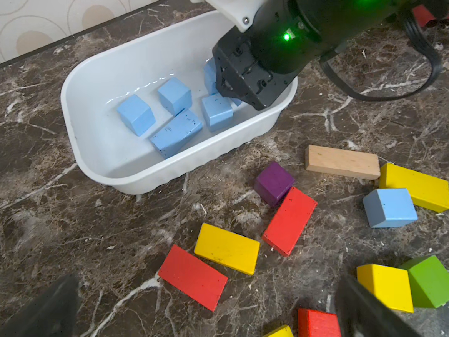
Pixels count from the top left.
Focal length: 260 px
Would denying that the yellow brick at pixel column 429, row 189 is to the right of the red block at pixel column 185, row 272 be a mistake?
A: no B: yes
B
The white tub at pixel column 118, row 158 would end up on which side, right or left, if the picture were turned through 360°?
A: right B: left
B
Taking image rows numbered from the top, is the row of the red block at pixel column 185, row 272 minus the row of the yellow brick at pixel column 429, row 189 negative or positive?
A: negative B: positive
B
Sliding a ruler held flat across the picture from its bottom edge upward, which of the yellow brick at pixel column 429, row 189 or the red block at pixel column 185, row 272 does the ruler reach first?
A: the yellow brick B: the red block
B
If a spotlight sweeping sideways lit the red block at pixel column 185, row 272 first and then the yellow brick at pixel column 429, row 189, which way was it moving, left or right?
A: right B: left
A
